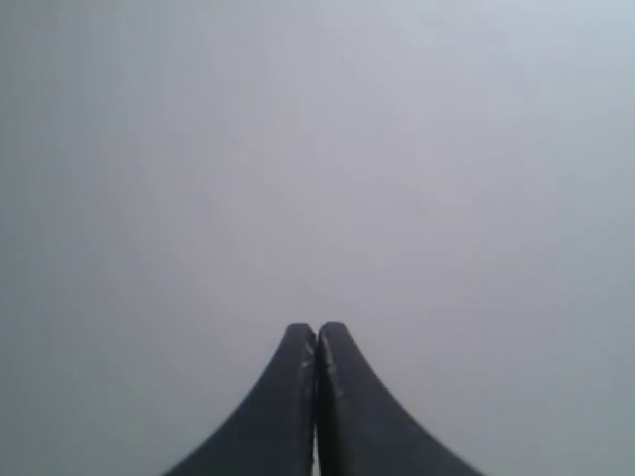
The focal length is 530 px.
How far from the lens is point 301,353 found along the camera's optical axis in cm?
10.1

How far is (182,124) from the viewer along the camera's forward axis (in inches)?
15.49

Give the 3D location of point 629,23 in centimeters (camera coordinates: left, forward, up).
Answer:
(-22.6, 38.4, 15.6)

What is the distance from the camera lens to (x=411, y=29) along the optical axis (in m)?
0.390

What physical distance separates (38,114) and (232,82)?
0.148 meters

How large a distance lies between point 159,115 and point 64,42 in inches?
3.59

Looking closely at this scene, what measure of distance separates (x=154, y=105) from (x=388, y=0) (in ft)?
0.627

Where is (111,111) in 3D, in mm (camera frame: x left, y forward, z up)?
(154, 395, 95)

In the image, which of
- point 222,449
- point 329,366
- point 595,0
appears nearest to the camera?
point 222,449

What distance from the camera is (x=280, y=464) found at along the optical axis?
68 mm

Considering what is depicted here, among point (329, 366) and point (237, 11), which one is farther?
point (237, 11)

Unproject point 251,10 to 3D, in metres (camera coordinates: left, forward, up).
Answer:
(0.049, 0.392, 0.171)

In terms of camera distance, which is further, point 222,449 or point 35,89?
point 35,89

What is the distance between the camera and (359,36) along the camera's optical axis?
1.282 feet

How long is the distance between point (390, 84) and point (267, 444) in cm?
35.2

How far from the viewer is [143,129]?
394mm

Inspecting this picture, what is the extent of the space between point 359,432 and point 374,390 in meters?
0.014

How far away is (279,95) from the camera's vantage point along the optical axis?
0.391 meters

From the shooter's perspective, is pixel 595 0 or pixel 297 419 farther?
pixel 595 0

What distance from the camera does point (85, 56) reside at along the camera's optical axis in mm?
396

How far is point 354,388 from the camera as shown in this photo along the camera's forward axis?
0.089 metres

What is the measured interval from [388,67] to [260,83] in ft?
0.315

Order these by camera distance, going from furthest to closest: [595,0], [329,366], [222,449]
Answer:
[595,0], [329,366], [222,449]
